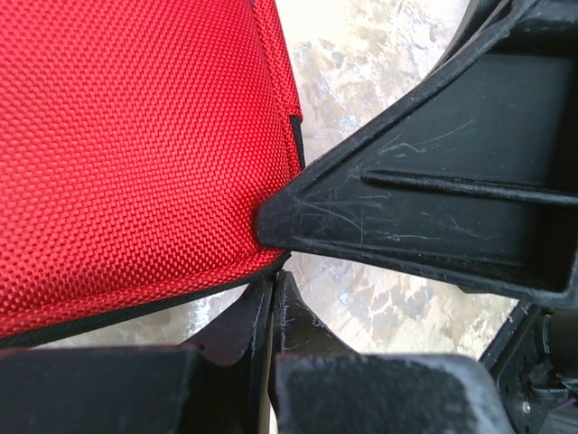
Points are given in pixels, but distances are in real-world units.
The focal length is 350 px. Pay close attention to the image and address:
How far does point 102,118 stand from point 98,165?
0.038 feet

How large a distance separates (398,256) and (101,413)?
0.083 meters

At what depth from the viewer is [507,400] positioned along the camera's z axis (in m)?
0.289

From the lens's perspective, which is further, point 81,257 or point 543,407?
point 543,407

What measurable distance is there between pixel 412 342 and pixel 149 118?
24.0 centimetres

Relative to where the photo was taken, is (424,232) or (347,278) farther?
(347,278)

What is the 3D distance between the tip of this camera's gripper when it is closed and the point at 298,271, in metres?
0.074

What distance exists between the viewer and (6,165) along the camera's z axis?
2.93 inches

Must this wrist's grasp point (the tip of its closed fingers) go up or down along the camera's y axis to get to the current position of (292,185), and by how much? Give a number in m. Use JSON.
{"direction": "up", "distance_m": 0.034}

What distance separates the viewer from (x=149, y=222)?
0.088m

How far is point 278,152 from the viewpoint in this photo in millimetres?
114

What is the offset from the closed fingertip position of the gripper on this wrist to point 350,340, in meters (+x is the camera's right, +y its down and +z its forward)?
(0.045, 0.055, 0.084)

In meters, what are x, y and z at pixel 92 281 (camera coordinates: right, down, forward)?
(-0.047, 0.014, 0.081)

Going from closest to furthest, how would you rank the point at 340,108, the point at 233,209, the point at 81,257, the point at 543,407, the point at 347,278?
the point at 81,257, the point at 233,209, the point at 347,278, the point at 340,108, the point at 543,407

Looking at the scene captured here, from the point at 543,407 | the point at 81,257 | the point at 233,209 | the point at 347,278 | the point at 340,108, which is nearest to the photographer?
the point at 81,257

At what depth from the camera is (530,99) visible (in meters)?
0.087

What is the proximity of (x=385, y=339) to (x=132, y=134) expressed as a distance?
21.8 centimetres

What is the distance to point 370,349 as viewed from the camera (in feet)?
0.785

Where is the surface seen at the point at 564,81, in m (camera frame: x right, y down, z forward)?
(0.065, -0.033, 0.084)

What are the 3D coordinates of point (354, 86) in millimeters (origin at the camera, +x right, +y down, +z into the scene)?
(47, -105, 276)

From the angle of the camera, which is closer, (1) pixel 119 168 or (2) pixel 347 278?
(1) pixel 119 168

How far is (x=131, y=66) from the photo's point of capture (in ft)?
0.297

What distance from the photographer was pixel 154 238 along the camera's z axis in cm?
8.9

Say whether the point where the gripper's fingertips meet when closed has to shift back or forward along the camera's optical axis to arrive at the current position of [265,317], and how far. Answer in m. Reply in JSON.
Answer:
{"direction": "back", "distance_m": 0.052}

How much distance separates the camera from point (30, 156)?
0.077 meters

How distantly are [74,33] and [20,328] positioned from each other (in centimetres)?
7.0

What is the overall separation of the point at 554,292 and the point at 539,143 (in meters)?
0.037
